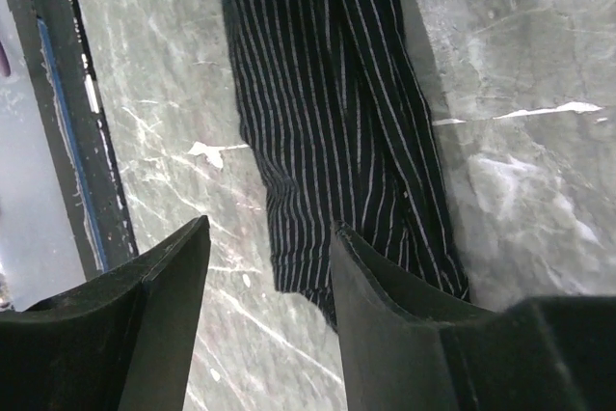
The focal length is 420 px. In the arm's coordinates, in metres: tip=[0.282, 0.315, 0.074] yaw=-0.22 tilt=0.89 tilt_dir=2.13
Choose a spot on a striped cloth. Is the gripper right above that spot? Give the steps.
Striped cloth: pixel (334, 111)
Where the gripper would land: (340, 197)
Offset right in the picture: about -0.004 m
Offset up in the picture: about 0.037 m
Picture right, in the arm's axes = (cos(yaw), sin(yaw)) = (cos(-0.22), sin(-0.22)) = (0.976, -0.218)
Picture up, in the arm's axes = (-sin(yaw), cos(yaw)) = (0.218, 0.976)
Move = offset right * picture right + offset up * picture up = -0.004 * (0.976, -0.218) + 0.037 * (0.218, 0.976) = (0.004, 0.037) m
New position = tip + move = (0.282, 0.315) + (0.004, 0.037) = (0.286, 0.352) m
Length of the move = sqrt(0.004^2 + 0.037^2) = 0.037 m
Lined up (within 0.02 m)? 0.037 >= 0.02, so no
